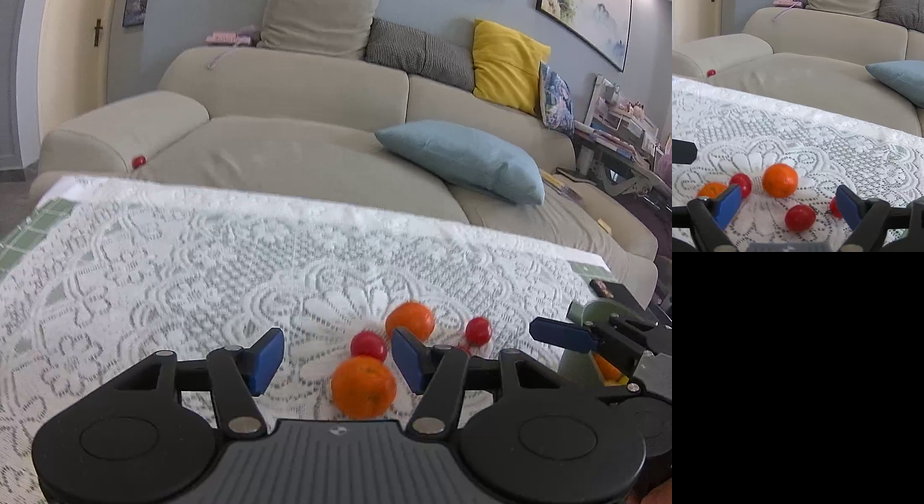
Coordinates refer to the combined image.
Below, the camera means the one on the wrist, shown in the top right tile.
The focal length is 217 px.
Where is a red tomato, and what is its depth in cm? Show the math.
Location: (800, 217)
Opposite edges: (785, 225), (815, 211)
Span in pixels = √((815 - 785)² + (225 - 211)²) = 33 px
Actual span ≈ 3.5 cm
Depth = focal length · actual span / span in pixels = 217 · 3.5 / 33 = 23.0 cm
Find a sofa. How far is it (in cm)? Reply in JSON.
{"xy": [821, 79], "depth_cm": 68.6}
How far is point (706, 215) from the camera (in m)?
0.076
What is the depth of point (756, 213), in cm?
24.1
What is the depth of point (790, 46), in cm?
117.1
